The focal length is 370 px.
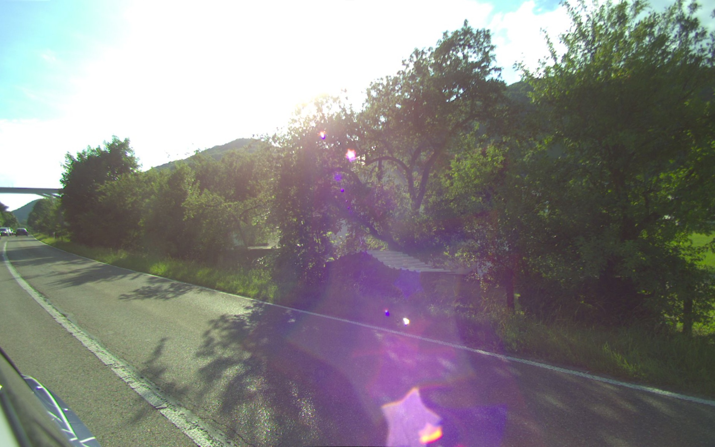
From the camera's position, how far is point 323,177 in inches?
415

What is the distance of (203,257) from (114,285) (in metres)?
5.34

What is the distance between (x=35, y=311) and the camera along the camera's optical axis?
6.73 m

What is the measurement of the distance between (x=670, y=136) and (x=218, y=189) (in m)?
23.6

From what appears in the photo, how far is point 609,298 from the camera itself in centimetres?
705

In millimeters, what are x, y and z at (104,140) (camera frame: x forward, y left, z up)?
(31157, 20724, 6630)

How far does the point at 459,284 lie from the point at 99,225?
23248 mm

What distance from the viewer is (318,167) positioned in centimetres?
1160

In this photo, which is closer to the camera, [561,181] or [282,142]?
[561,181]

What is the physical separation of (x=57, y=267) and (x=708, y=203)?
1869 centimetres

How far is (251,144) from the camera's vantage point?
1252 cm

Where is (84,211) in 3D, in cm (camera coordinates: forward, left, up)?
(2837, 2039, 79)

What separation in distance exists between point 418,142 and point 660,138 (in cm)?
614

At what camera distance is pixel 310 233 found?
1068 cm

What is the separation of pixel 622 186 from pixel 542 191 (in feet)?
3.68

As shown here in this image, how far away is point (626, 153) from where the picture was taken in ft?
19.0

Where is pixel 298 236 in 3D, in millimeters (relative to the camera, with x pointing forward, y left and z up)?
(10479, 1497, -396)

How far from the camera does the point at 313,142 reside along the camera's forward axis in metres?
9.64

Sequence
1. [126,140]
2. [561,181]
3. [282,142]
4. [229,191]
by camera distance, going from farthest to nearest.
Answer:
[126,140], [229,191], [282,142], [561,181]

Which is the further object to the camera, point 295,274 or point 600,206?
point 295,274

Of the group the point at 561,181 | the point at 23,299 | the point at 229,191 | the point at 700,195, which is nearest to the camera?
the point at 700,195

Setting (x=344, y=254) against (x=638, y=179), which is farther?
(x=344, y=254)

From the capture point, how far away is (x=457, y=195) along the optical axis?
500 inches
